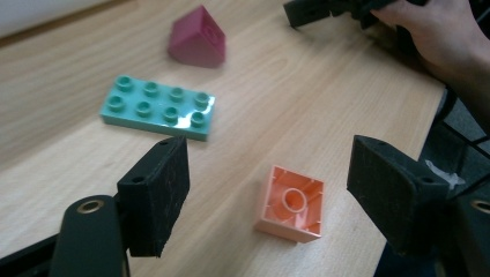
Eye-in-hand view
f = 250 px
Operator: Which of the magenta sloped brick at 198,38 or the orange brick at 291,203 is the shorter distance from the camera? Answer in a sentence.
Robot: Out of the magenta sloped brick at 198,38 and the orange brick at 291,203, closest to the camera is the orange brick.
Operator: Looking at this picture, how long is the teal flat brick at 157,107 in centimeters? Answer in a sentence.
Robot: End to end, the teal flat brick at 157,107 spans about 6.2 centimeters.
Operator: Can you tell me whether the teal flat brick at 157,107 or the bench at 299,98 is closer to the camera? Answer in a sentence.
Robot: In the depth comparison of the teal flat brick at 157,107 and the bench, the closer one is the teal flat brick.
